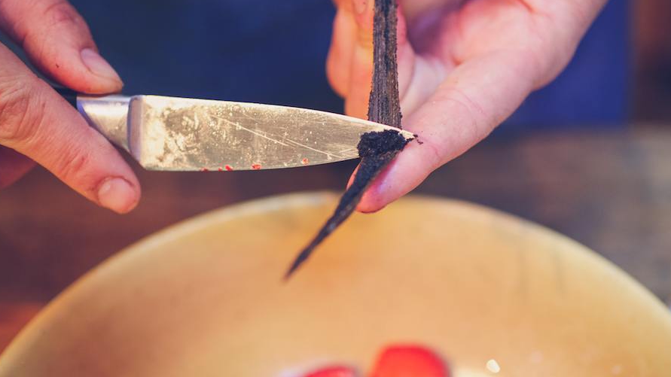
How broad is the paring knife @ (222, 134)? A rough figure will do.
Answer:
Around 19 millimetres.
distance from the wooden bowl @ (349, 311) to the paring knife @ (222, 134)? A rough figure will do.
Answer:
Around 104 millimetres.
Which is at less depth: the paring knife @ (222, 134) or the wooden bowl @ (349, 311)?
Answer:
The paring knife.
